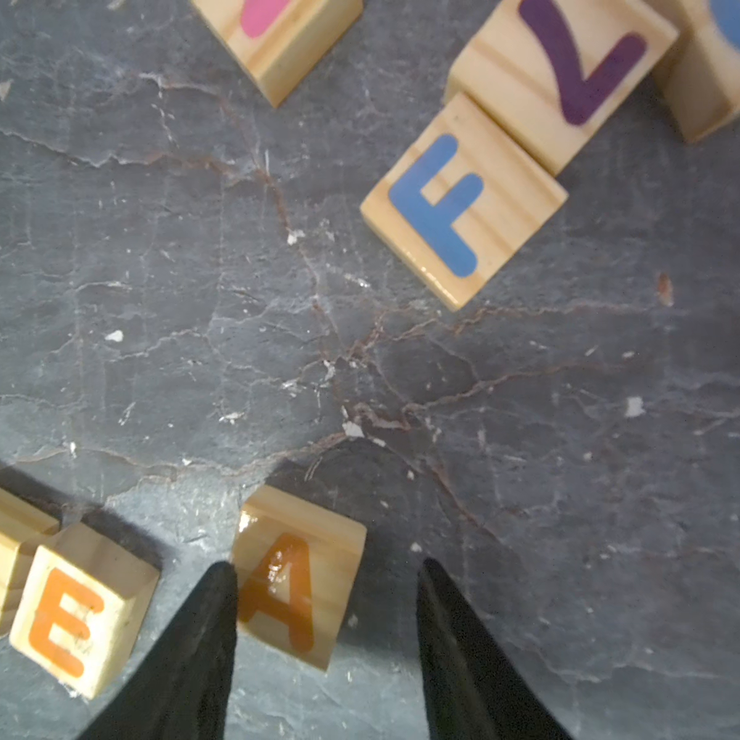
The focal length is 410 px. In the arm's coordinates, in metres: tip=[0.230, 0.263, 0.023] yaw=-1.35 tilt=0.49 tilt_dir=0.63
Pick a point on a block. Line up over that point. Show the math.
Block: pixel (297, 576)
Where the gripper would land: (331, 594)
Offset right in the picture ≈ -0.008 m
Offset up in the picture ≈ 0.004 m
Picture right, in the arm's axes = (cos(yaw), sin(yaw)) = (cos(-1.35), sin(-1.35)) = (0.219, -0.976)
Picture up, in the arm's axes = (-sin(yaw), cos(yaw)) = (0.976, 0.219)
Move = offset right × picture right + offset up × picture up = -0.008 × (0.219, -0.976) + 0.004 × (0.976, 0.219) = (0.002, 0.009) m
Target = tip + move = (0.230, 0.263) + (0.002, 0.009) = (0.232, 0.272) m
Length of the move = √(0.002² + 0.009²) = 0.009 m
Lined up to begin with (within 0.02 m)? 0.009 < 0.02, so yes
